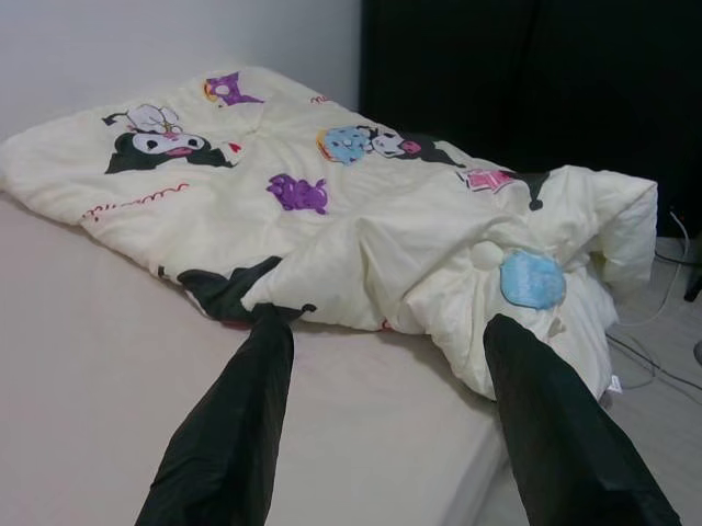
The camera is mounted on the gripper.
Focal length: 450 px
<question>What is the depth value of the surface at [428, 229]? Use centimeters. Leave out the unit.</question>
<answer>49.0</answer>
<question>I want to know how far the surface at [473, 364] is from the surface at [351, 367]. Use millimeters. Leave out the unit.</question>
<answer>139</answer>
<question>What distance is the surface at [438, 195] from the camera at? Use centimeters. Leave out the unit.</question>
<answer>52.4</answer>
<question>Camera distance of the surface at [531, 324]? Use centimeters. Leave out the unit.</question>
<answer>44.4</answer>
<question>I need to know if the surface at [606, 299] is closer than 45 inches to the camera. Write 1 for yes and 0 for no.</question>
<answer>1</answer>
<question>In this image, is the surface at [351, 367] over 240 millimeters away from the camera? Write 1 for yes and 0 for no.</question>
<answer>1</answer>
